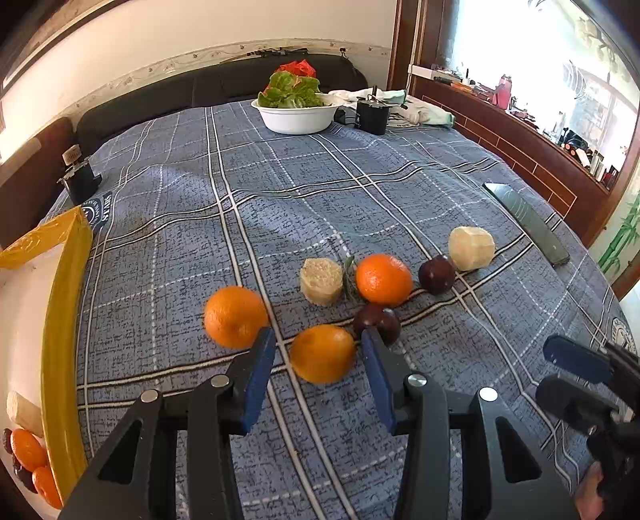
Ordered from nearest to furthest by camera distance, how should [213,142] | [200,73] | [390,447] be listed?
[390,447] < [213,142] < [200,73]

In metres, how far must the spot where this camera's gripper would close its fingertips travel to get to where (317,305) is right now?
0.04

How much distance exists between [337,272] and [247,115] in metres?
0.45

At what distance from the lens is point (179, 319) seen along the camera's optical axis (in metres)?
0.15

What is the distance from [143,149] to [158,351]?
1.353ft

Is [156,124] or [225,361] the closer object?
[225,361]

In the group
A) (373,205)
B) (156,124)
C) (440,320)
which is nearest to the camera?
(440,320)

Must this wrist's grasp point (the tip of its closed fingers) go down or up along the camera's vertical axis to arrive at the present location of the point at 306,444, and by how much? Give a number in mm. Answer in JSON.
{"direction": "down", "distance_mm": 59}

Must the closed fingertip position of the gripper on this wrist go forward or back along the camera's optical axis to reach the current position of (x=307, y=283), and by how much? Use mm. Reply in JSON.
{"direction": "forward", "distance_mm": 25}

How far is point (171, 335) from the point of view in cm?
14.2

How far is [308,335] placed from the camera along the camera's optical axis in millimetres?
123

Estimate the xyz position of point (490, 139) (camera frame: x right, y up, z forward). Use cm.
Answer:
(73.1, 55.2, 74.8)

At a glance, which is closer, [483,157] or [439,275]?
[439,275]

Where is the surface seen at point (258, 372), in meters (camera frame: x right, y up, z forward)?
(-0.023, -0.038, 0.084)

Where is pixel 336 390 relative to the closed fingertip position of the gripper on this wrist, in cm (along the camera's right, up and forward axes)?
(1.0, -3.5, -0.2)

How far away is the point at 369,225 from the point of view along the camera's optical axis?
22.1 centimetres

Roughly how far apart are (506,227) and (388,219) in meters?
0.16

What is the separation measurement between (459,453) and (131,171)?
50.1 cm

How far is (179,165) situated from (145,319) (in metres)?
0.23

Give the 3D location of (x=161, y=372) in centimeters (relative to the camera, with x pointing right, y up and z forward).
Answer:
(-10.1, -6.6, 12.4)

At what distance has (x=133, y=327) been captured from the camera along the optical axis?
141 mm

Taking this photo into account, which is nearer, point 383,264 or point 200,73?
point 383,264

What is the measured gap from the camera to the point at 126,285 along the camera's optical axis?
162mm

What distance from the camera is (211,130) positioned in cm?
38.3

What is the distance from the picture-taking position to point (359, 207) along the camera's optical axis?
9.16 inches

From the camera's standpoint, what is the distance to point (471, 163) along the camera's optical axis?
333mm

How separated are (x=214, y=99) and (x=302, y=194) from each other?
1.31m
